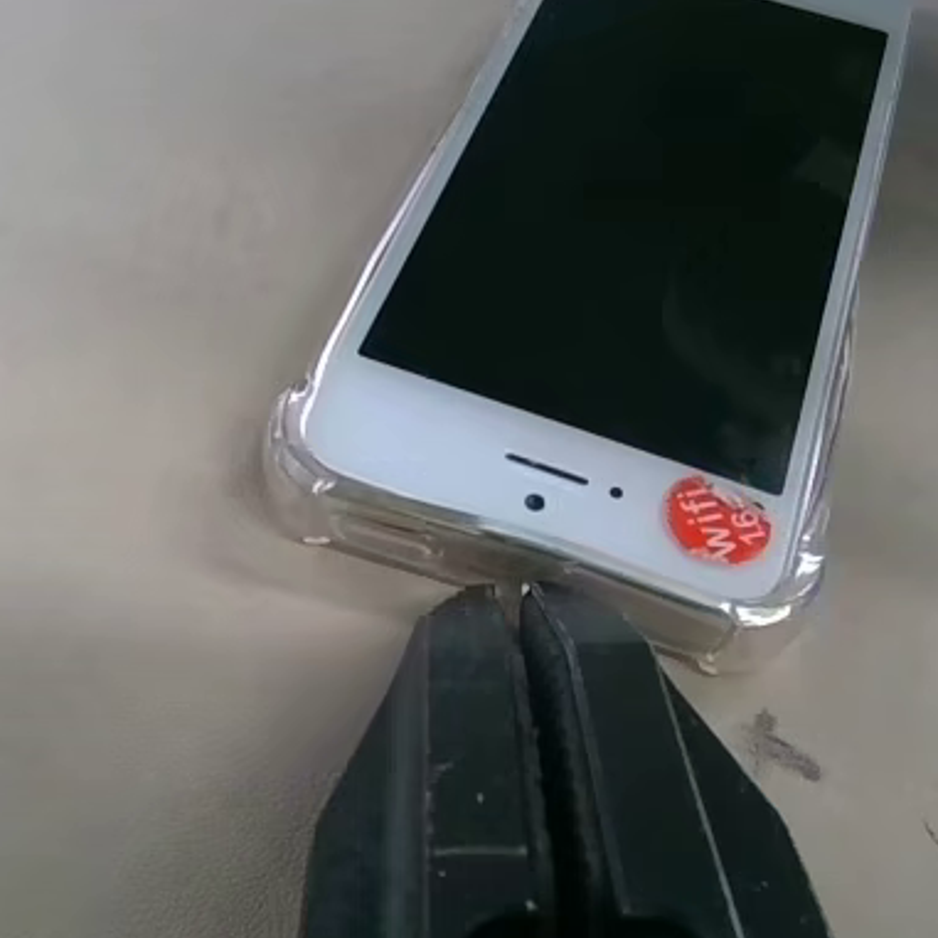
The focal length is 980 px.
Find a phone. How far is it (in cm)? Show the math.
Position in the image: (582, 368)
Opposite edges: (373, 256), (847, 332)
Size in pixels = √((847 − 373)² + (332 − 256)²) = 480 px
Actual size ≈ 5.9 cm
Distance from the camera = focal length × actual size ÷ size in pixels = 980 × 5.9 ÷ 480 = 12.0 cm
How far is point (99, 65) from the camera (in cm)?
14.2
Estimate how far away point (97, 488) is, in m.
0.109
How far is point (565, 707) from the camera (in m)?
0.070
